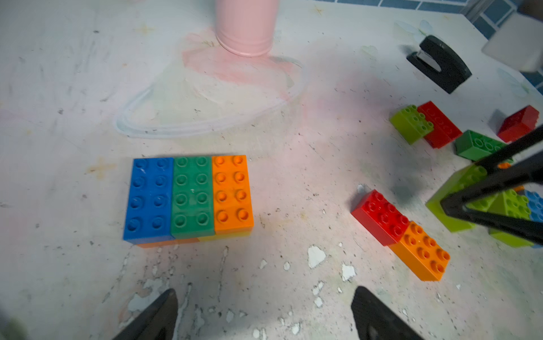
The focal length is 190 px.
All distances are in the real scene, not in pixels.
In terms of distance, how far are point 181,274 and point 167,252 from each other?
2.3 cm

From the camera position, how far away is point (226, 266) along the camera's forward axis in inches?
6.90

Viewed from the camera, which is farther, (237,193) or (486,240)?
(486,240)

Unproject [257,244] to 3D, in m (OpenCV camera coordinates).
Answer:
(-0.008, 0.058, 0.187)

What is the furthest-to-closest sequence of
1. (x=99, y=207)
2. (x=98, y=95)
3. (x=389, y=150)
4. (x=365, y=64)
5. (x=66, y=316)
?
(x=365, y=64)
(x=389, y=150)
(x=98, y=95)
(x=99, y=207)
(x=66, y=316)

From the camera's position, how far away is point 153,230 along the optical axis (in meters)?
0.14

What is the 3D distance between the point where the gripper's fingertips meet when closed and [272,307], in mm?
90

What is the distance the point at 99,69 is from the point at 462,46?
70.3 centimetres

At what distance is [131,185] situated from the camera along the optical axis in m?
0.15

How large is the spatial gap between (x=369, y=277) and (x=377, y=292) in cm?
1.4

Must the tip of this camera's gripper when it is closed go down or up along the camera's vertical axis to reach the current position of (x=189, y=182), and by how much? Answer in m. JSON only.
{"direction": "up", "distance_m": 0.050}

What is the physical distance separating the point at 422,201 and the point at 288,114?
0.656 ft

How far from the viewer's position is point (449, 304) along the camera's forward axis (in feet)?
0.64

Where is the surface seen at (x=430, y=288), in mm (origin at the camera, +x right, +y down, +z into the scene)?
(173, 104, 199)

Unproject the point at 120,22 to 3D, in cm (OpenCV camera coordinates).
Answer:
(-21.4, -22.0, 28.2)

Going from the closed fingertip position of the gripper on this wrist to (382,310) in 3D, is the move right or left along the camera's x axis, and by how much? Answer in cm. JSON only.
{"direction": "right", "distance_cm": 4.5}

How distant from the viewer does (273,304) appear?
0.17 meters

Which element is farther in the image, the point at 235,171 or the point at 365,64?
the point at 365,64

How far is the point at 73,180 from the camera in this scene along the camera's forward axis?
0.18m

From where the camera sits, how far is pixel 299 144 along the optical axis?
24.4 centimetres

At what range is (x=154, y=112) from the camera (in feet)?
0.75

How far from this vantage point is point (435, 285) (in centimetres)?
20.1

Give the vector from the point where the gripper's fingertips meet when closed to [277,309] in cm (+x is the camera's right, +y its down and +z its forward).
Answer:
(1.1, 5.5, 7.3)

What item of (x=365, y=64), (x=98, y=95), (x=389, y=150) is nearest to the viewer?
(x=98, y=95)

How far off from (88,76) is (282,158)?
257 millimetres

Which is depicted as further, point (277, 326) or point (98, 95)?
point (98, 95)

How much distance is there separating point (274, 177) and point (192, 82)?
167mm
